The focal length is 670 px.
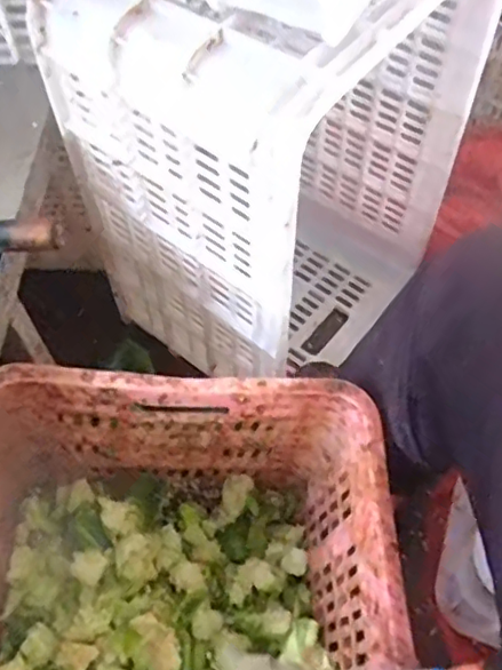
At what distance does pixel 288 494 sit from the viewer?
794mm

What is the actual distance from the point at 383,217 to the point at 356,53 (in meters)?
0.48

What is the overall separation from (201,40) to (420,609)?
0.64 m

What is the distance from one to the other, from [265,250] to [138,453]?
9.98 inches

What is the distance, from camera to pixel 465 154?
3.260 feet

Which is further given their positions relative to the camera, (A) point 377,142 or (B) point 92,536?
(A) point 377,142

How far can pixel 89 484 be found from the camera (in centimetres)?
73.0

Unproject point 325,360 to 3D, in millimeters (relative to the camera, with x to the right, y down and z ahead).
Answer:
(102, 35, 919)

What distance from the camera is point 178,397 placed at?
58.9 cm

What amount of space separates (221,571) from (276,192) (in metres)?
0.40

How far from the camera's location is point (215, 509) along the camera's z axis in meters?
0.79

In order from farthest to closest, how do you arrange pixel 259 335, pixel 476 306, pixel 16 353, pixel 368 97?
pixel 368 97, pixel 259 335, pixel 16 353, pixel 476 306

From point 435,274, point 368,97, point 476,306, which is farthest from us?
point 368,97

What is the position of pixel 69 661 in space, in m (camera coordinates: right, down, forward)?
(-0.161, 0.289, 0.595)

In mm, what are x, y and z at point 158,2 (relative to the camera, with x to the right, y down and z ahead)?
(-72, -259, 516)

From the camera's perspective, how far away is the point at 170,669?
0.60 metres

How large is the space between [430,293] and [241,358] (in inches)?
12.83

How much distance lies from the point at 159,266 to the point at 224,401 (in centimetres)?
20.9

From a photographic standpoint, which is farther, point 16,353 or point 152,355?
point 152,355

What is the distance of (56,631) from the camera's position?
0.64 m

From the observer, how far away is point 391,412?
593 millimetres

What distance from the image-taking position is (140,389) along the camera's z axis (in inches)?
22.72

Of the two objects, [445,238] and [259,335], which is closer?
[259,335]
